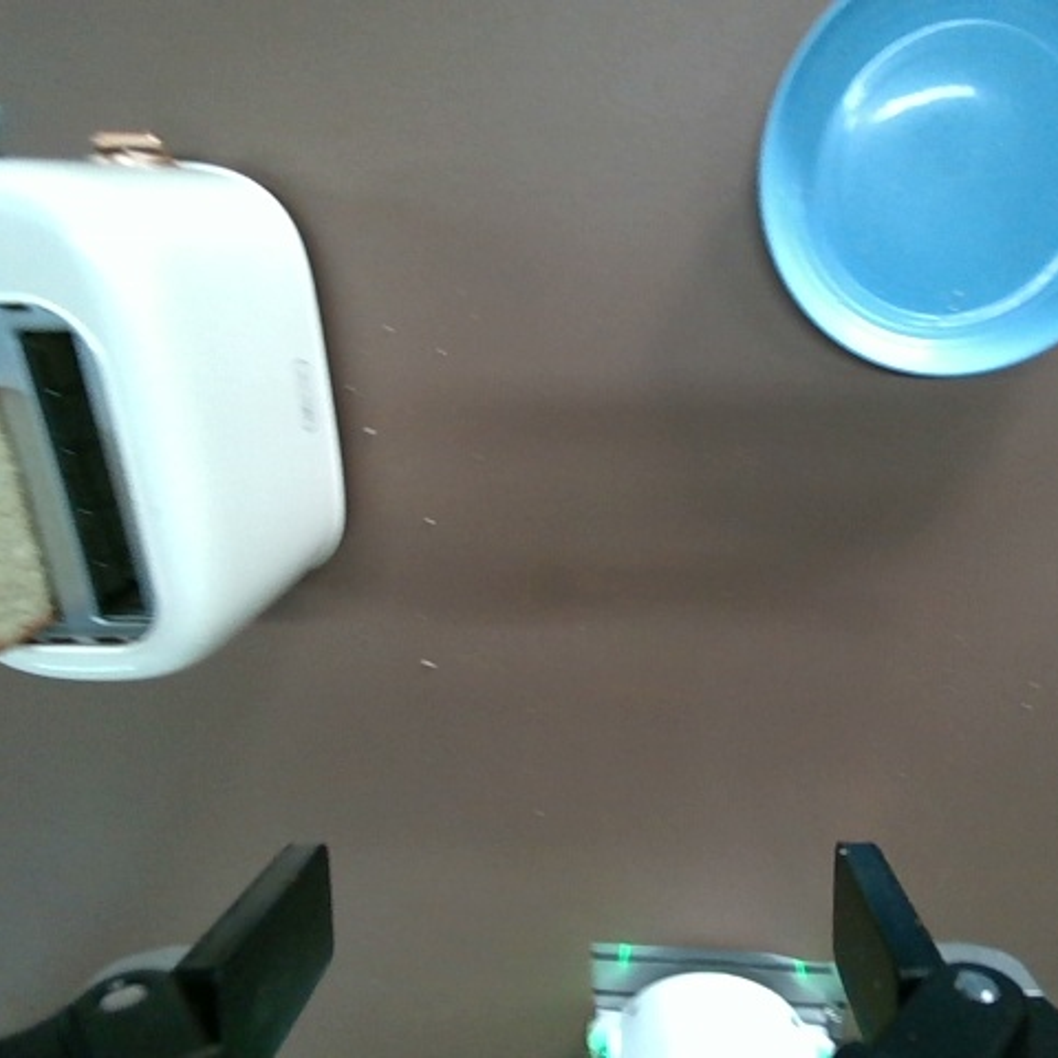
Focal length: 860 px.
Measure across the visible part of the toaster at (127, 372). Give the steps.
Real size ≈ 25.8 cm
Edge pixels: (95, 141), (170, 671)
Size in the image = √((170 − 95)² + (671 − 141)²) = 535 px
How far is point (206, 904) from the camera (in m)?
0.661
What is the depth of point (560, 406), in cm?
49.6
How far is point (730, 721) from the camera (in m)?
0.567
